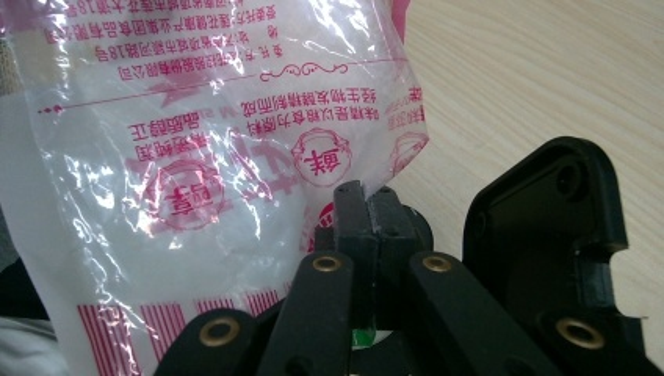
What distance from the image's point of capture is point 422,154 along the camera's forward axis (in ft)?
0.83

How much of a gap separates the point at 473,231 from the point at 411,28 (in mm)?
224

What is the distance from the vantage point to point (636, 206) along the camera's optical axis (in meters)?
0.22

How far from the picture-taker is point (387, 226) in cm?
8.5

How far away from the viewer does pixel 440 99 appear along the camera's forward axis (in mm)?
268

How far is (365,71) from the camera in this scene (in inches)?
5.55

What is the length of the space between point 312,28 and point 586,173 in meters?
0.11

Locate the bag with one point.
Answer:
(196, 132)

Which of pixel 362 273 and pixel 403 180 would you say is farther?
pixel 403 180

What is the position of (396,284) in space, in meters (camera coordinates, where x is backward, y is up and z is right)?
(-0.080, -0.023, 0.015)

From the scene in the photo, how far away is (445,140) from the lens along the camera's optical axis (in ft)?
0.84

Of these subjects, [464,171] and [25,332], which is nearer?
[464,171]

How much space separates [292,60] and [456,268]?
0.356 ft

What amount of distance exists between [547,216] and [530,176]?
0.055 ft

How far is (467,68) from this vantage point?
27.4cm

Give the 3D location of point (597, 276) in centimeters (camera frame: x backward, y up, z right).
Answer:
(-6.6, -1.7, 5.2)

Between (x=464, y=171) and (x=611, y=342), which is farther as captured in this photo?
(x=464, y=171)

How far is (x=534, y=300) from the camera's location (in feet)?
0.24
